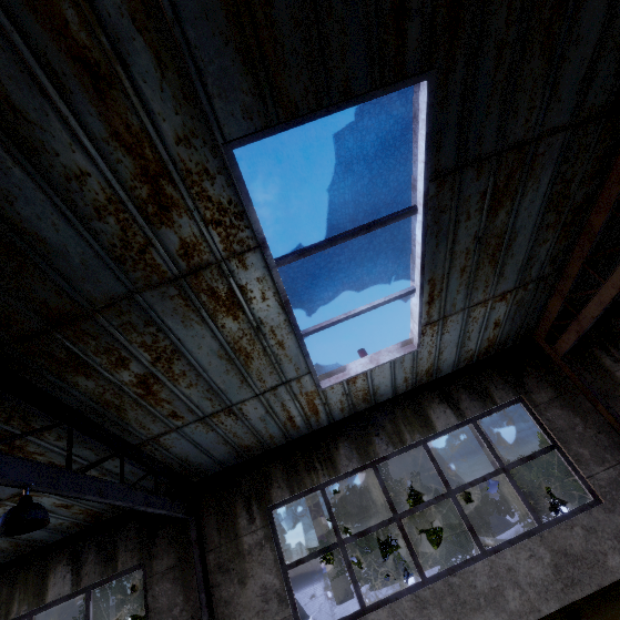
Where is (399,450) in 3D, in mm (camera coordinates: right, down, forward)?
(1800, 2815, 7005)

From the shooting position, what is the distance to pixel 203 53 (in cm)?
260

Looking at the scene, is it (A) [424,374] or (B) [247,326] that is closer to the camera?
(B) [247,326]

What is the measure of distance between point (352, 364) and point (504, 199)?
3.54 meters

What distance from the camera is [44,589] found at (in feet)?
21.9

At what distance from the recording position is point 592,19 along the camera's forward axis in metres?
3.34

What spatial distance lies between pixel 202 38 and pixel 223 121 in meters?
0.55

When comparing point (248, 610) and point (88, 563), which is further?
point (88, 563)

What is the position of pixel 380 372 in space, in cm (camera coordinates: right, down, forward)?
(135, 118, 667)

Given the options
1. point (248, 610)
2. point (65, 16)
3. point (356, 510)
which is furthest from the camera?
point (356, 510)

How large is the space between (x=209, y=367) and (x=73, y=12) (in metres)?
3.82

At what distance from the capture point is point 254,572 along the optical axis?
6231 millimetres

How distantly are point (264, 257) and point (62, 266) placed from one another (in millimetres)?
1920

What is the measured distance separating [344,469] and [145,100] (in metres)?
6.62

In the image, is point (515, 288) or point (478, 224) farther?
point (515, 288)

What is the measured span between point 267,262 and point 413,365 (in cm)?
412

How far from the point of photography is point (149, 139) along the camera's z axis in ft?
9.39

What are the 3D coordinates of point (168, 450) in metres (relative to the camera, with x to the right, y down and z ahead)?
(-2.45, 2.45, 6.16)

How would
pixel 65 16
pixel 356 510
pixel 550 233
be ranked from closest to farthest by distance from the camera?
pixel 65 16
pixel 550 233
pixel 356 510

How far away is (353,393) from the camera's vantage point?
6889 mm

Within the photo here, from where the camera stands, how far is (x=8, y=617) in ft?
21.4

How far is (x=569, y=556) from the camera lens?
5610 mm

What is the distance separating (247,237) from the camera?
3.76 metres
